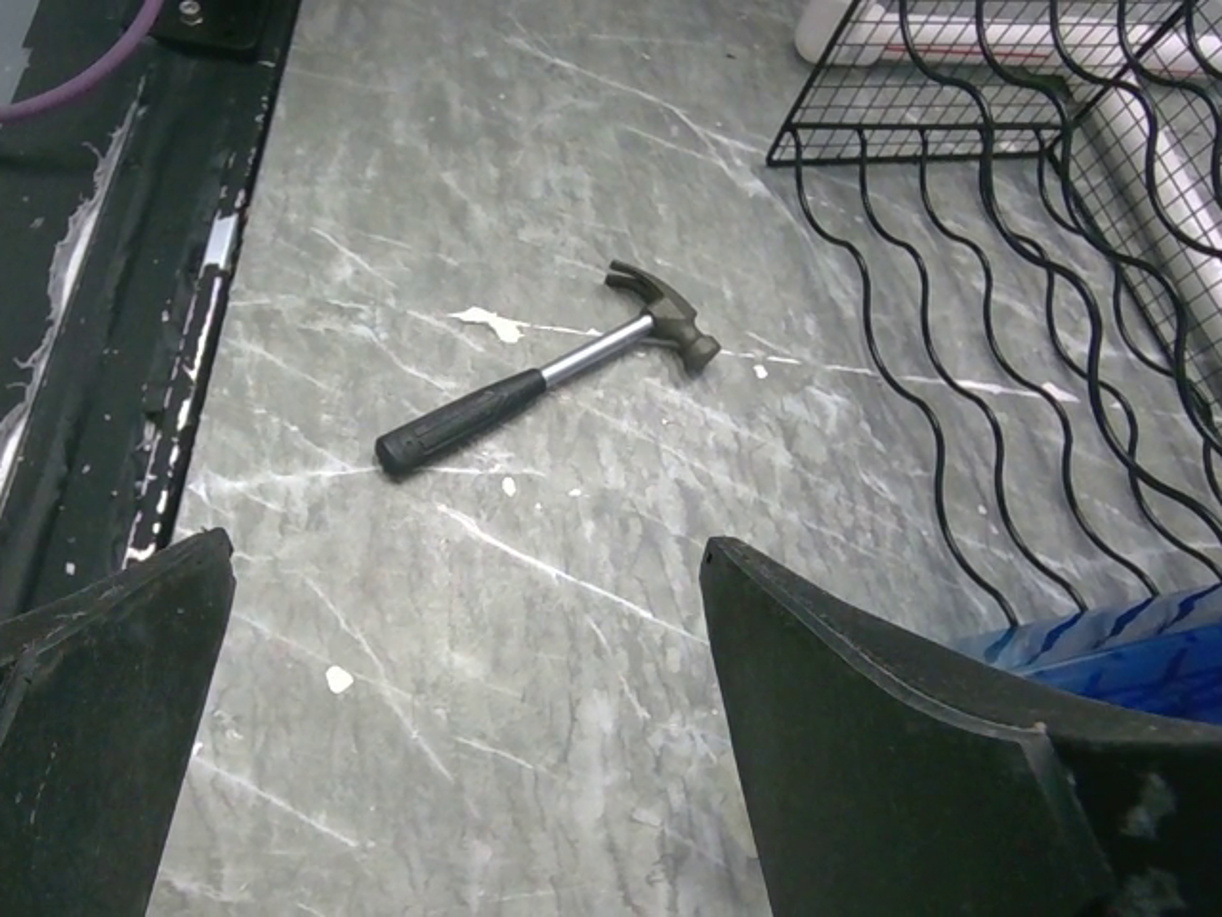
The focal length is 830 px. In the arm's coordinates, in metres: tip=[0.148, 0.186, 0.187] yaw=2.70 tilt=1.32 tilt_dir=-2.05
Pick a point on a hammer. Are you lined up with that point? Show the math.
Hammer: at (415, 444)
Going straight down, the gripper lands at: (407, 711)
Offset right in the picture ≈ -0.002 m
Offset up in the picture ≈ 0.106 m
Picture right, in the arm's axes = (cos(yaw), sin(yaw)) = (cos(2.70), sin(2.70)) = (-0.904, 0.427)
Picture up, in the arm's axes = (-sin(yaw), cos(yaw)) = (-0.427, -0.904)
Move = offset right * picture right + offset up * picture up = -0.002 * (-0.904, 0.427) + 0.106 * (-0.427, -0.904) = (-0.043, -0.097) m
Goal = tip + move = (0.148, 0.186) + (-0.043, -0.097) = (0.105, 0.089) m
Distance to move = sqrt((-0.043)^2 + (-0.097)^2) = 0.106 m
Lined up (within 0.02 m)? 0.106 >= 0.02, so no
